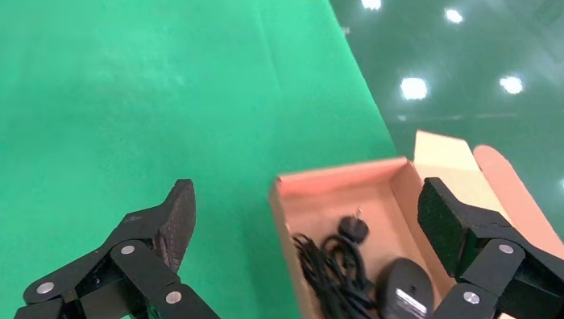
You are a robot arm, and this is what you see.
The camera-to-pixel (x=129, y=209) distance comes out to thirty-six centimetres.
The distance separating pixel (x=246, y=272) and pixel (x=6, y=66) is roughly thirty-seven centimetres.
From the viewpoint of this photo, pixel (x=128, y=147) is thirty-nine centimetres away.
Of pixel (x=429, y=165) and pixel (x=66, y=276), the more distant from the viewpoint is pixel (x=429, y=165).
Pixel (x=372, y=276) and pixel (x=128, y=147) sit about thirty centimetres from each other.
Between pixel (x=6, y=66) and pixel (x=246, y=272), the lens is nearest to pixel (x=246, y=272).
